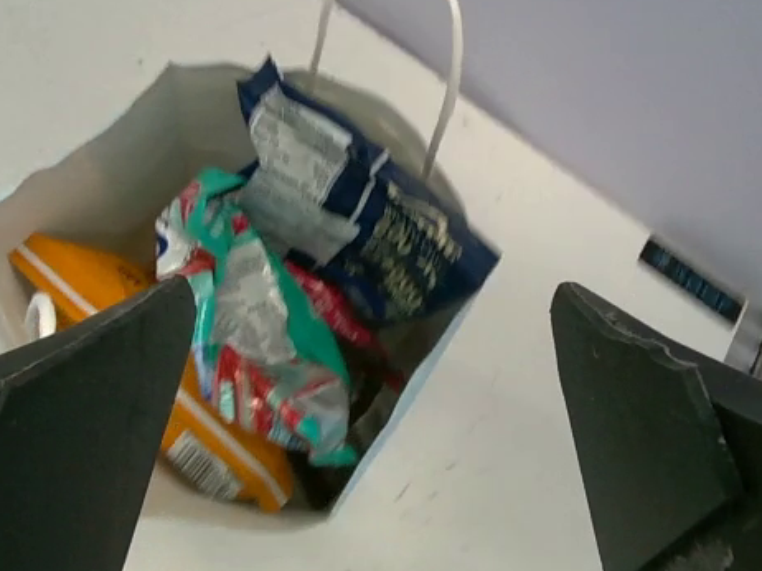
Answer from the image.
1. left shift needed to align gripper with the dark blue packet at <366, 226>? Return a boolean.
true
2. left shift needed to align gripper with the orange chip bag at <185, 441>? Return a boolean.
true
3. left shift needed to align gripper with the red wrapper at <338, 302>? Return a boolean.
true
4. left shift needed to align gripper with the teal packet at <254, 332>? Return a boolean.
true
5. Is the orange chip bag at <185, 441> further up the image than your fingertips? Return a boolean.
False.
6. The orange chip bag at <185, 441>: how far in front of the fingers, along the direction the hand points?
The forward distance from the fingertips along the gripper's pointing direction to the orange chip bag at <185, 441> is 1.0 in.
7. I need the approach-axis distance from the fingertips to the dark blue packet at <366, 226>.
The approach-axis offset between the TCP and the dark blue packet at <366, 226> is 4.4 in.
